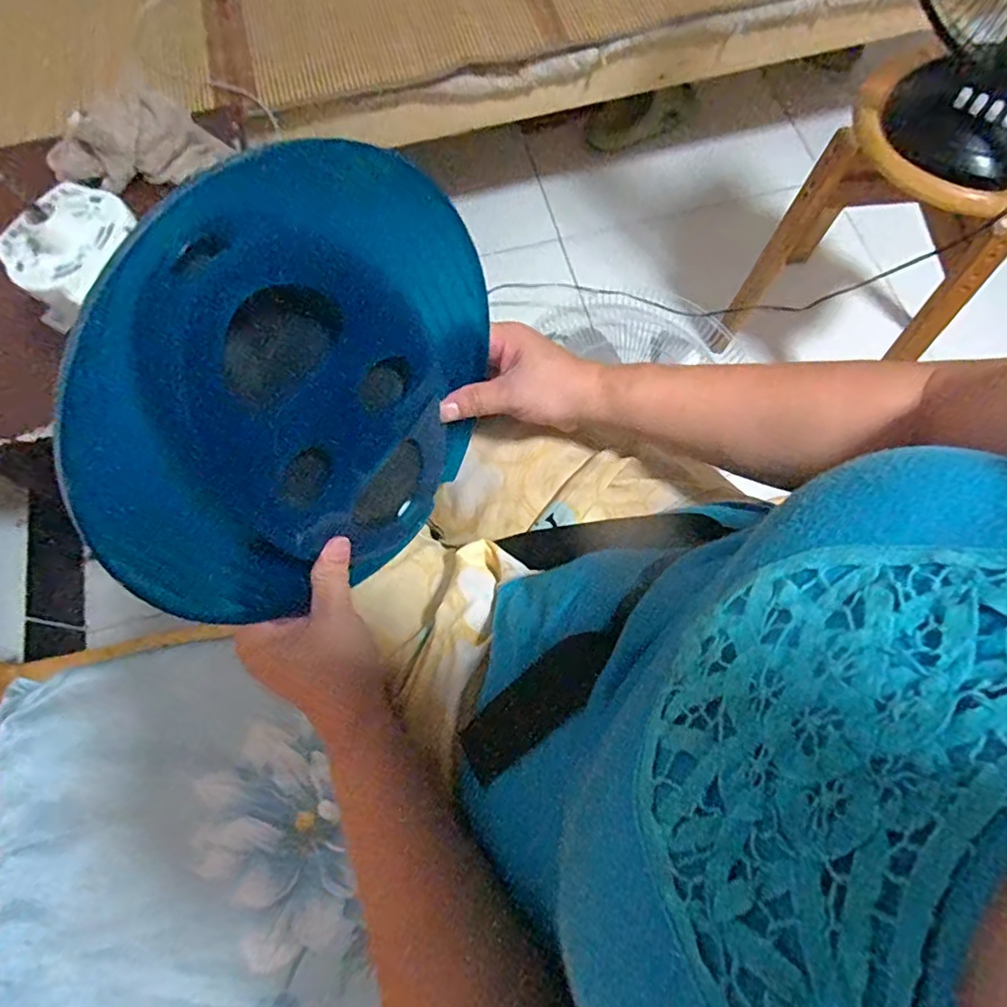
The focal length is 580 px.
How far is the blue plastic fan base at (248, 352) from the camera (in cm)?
33.1
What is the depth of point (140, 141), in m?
0.605
